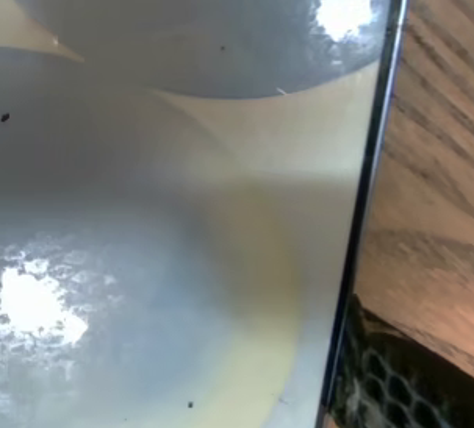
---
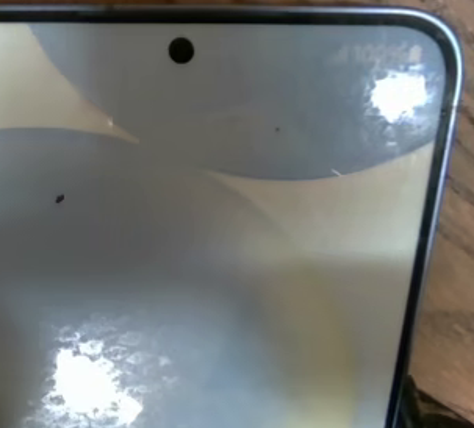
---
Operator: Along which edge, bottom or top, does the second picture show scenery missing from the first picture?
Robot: top
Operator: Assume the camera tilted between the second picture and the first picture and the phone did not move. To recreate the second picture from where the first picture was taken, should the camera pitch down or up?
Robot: up
